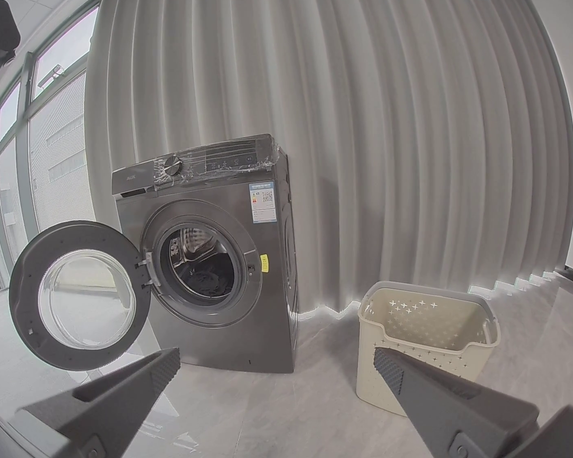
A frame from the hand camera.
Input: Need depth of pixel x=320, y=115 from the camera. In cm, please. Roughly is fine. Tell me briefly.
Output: Along the camera's viewing axis, pixel x=320, y=115 is 91cm out.
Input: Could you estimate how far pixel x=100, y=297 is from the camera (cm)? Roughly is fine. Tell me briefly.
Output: The range from the camera to pixel x=100, y=297 is 139cm.
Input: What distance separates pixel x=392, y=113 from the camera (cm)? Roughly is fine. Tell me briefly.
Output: The range from the camera to pixel x=392, y=113 is 87cm.
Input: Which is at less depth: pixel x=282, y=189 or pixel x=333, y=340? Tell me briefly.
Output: Of the two, pixel x=282, y=189 and pixel x=333, y=340, the one nearest the camera is pixel x=282, y=189.
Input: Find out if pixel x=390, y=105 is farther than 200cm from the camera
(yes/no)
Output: no
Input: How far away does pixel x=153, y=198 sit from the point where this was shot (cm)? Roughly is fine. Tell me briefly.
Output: In camera coordinates, pixel x=153, y=198 has a depth of 60cm.
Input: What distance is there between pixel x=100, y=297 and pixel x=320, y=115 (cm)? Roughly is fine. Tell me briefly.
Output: In the real scene, pixel x=100, y=297 and pixel x=320, y=115 are separated by 216cm, point to point.
